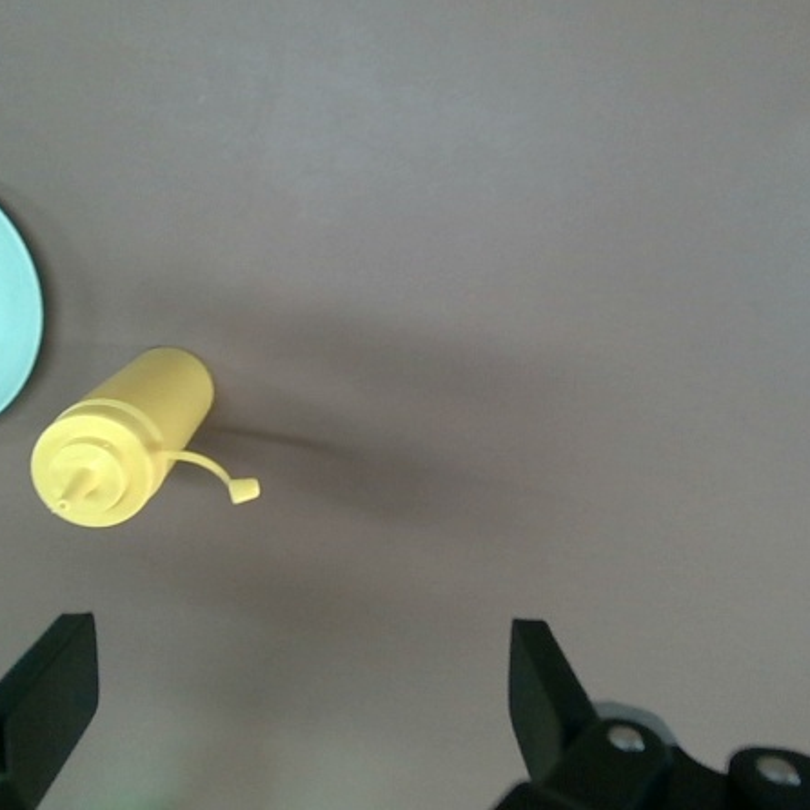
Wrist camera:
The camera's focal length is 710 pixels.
Distance from the fingertips to the yellow bottle at (115, 440): 0.217 m.
